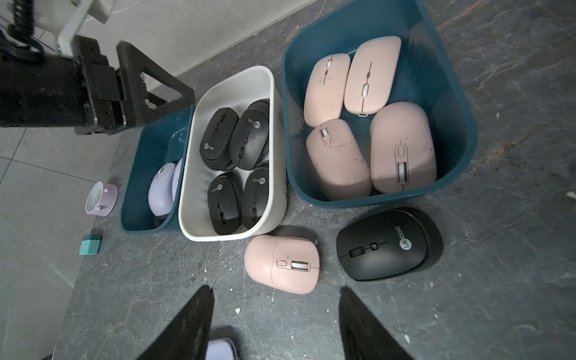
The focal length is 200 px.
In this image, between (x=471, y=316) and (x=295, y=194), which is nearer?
(x=471, y=316)

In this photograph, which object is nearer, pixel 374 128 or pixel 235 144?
pixel 374 128

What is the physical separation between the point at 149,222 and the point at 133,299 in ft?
0.464

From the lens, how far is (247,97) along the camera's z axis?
0.361 meters

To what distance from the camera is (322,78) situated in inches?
11.30

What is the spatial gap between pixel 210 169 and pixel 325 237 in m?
0.225

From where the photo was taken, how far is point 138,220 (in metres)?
0.397

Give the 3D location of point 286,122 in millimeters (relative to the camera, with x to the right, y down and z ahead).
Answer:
(11, -66, 249)

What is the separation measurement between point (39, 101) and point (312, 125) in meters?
0.271

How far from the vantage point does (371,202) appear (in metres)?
0.178

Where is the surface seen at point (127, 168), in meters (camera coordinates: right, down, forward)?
(-0.418, -0.030, 0.564)

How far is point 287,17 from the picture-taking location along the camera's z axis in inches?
16.24

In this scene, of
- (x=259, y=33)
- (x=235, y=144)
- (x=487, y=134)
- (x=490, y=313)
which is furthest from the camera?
(x=259, y=33)

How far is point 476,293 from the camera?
17.9 cm

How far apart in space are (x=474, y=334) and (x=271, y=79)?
332mm

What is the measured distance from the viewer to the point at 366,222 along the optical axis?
0.705 ft

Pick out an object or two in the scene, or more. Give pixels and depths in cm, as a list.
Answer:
- loose pale pink mouse (283, 263): 23.6 cm
- loose black mouse (390, 244): 19.4 cm

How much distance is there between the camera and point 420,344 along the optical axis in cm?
18.6
